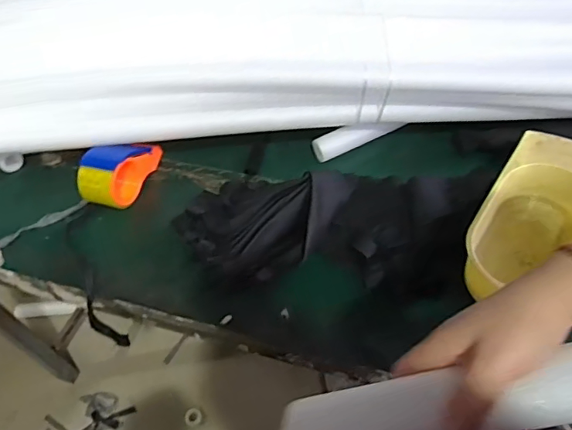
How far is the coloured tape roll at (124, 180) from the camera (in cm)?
88.4
